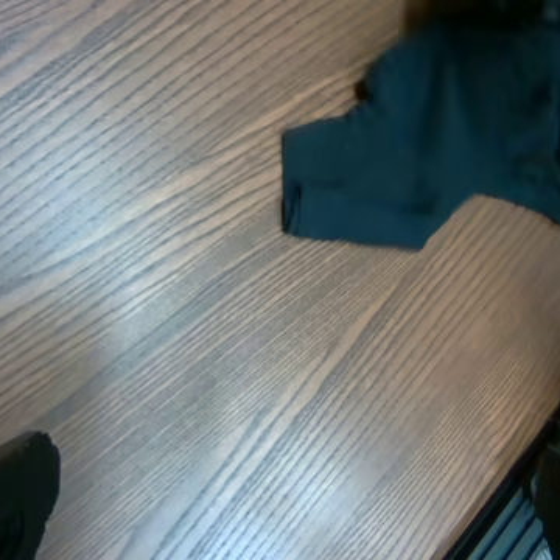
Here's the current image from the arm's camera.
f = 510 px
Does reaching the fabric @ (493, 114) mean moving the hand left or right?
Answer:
right
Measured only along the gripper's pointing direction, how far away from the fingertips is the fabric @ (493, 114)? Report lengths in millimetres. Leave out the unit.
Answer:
400
